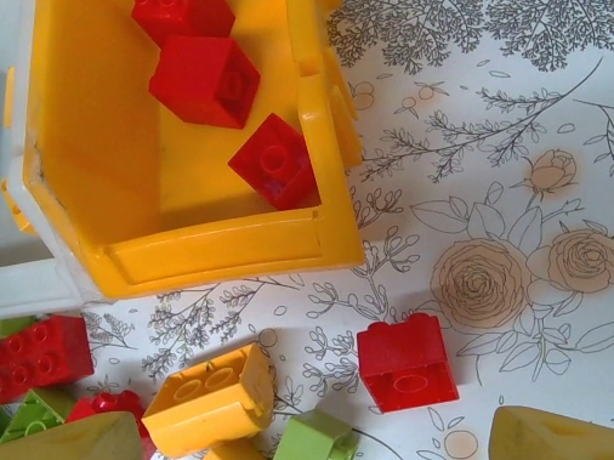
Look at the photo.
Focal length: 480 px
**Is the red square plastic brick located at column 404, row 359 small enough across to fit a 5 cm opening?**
yep

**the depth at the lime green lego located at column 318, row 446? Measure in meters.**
0.17

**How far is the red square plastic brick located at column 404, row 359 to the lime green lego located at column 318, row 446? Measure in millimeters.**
45

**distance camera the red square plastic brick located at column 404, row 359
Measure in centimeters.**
17

